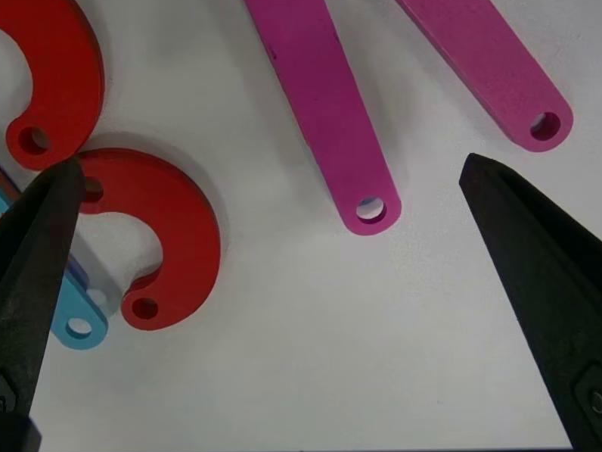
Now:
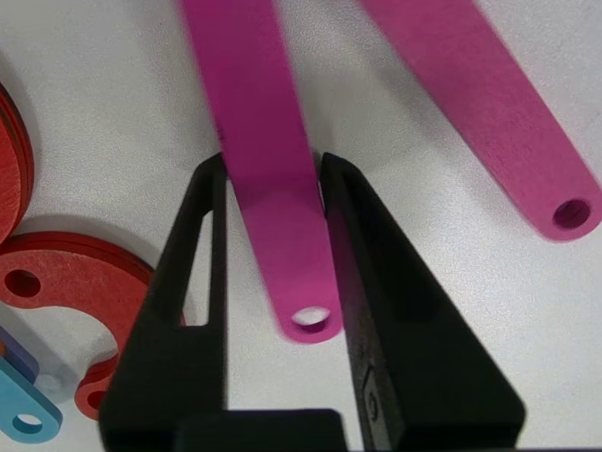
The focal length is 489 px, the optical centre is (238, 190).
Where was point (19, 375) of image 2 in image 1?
[75, 281]
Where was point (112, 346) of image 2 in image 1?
[157, 259]
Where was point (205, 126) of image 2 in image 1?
[248, 59]
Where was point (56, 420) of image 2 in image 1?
[104, 325]
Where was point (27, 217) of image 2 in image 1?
[94, 134]
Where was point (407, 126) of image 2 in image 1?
[407, 59]
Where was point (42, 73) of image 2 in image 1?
[120, 8]
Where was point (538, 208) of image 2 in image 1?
[516, 121]
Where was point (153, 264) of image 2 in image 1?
[196, 180]
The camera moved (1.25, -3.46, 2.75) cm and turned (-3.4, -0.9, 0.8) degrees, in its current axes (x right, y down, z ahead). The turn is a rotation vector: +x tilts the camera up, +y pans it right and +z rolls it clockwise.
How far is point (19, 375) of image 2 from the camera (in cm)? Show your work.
Match in image 1: (75, 281)
Lens distortion: small
Corrected for the turn = (75, 281) rotated by (3.4, 0.9, -0.8) degrees = (86, 253)
Disparity in y = 253 - 375 = -122 px
Pixels from centre = 253 - 190 = 63 px
Depth = (focal length * move down - pixels from centre * move ahead) / disparity = (489 * (-3.46) - 63 * 2.75) / (-122) = (-1691.94 - 173.25) / (-122) = -1865.19 / (-122) = 15.3 cm
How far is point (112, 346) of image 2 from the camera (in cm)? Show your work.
Match in image 1: (157, 259)
Lens distortion: small
Corrected for the turn = (157, 259) rotated by (3.4, 0.9, -0.8) degrees = (166, 231)
Disparity in y = 231 - 346 = -115 px
Pixels from centre = 231 - 190 = 41 px
Depth = (focal length * move down - pixels from centre * move ahead) / disparity = (489 * (-3.46) - 41 * 2.75) / (-115) = (-1691.94 - 112.75) / (-115) = -1804.69 / (-115) = 15.7 cm
